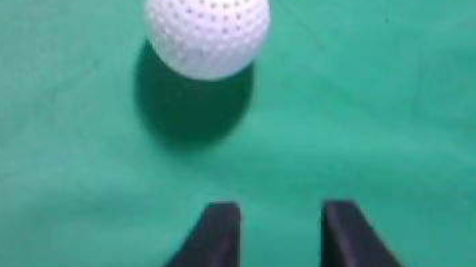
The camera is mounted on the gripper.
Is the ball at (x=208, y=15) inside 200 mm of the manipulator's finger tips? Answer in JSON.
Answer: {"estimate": true}
